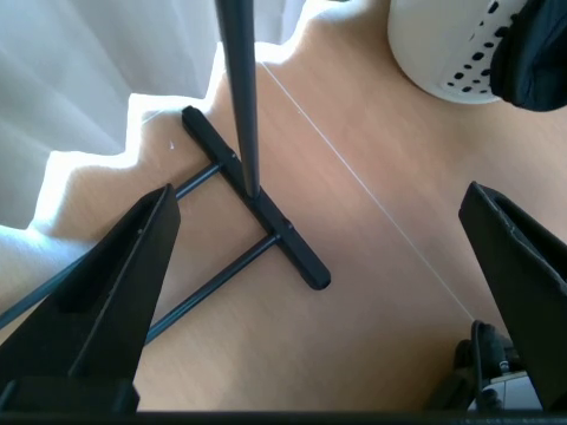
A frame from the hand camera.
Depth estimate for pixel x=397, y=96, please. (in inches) roughly 30.7 in
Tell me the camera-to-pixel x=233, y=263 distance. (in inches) roughly 26.6 in
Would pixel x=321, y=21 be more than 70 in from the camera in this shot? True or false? false
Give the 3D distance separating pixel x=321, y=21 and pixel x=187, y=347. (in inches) roughly 27.1 in
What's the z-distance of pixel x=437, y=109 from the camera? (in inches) roughly 30.7 in
